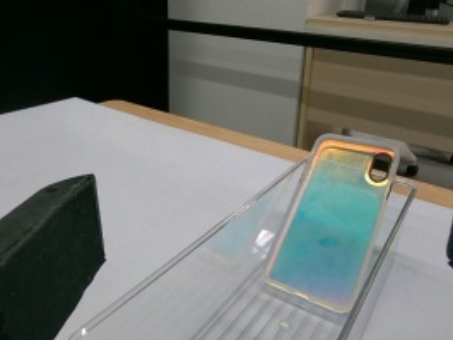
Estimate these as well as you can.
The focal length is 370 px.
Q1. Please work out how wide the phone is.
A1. 67 mm

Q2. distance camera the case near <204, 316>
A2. 252 mm

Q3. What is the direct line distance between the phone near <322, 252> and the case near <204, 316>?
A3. 101 mm

